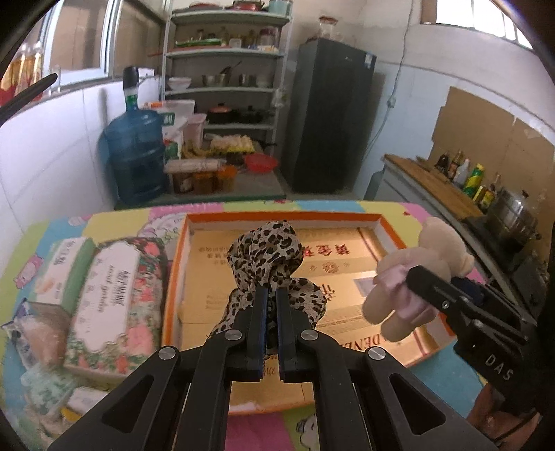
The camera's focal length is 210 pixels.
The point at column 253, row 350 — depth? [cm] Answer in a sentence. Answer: It's 7.0 cm away.
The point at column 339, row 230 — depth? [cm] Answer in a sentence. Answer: It's 31.7 cm away.
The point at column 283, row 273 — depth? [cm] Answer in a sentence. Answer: It's 12.4 cm away.
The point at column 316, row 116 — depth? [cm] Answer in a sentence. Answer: It's 155.3 cm away.
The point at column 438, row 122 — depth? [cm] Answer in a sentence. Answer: It's 101.3 cm away.
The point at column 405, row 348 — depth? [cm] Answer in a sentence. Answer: It's 18.0 cm away.
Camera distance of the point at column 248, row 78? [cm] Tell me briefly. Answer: Estimated at 156.1 cm.
